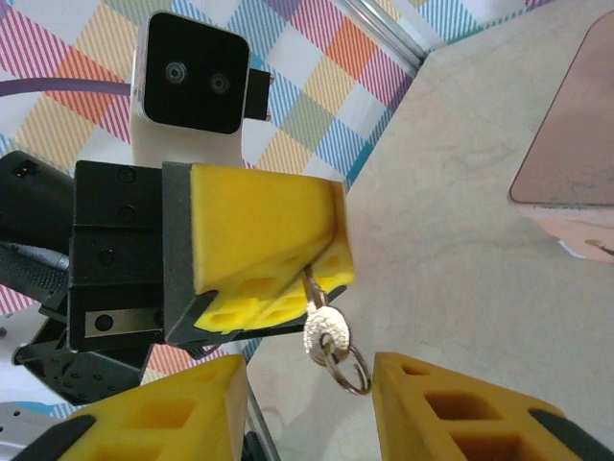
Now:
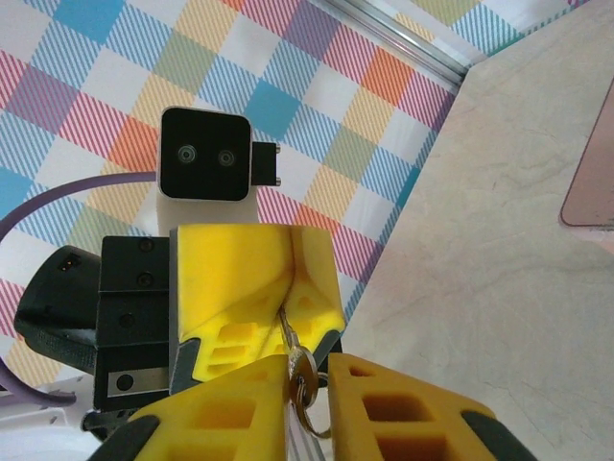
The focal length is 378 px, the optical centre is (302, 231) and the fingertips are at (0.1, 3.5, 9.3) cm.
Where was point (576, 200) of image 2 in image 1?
[524, 179]
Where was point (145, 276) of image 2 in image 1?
[126, 210]
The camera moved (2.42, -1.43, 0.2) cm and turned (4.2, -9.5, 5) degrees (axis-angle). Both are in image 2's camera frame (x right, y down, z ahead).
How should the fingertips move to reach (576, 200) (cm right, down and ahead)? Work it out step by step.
Match in image 1: (524, 179)
Lens distortion: small
Without the rotation = (524, 179) rotated by (-4.2, 9.5, -5) degrees = (610, 178)
Parallax in x = 610 - 576 = 34 px
Pixels from centre = 610 - 302 = 308 px
Depth = (focal length * move right - pixels from centre * move ahead) / parallax = (378 * 2.42 - 308 * 0.2) / 34 = (914.76 - 61.6) / 34 = 853.16 / 34 = 25.1 cm
Right of the camera ~ 18.4 cm
Down from the camera ~ -2.1 cm
Offset = (right, down, depth) - fingertips = (18.4, -2.1, 25.1) - (0.1, 3.5, 9.3) = (18.3, -5.6, 15.8) cm
Would closing now pinch that exact spot? no
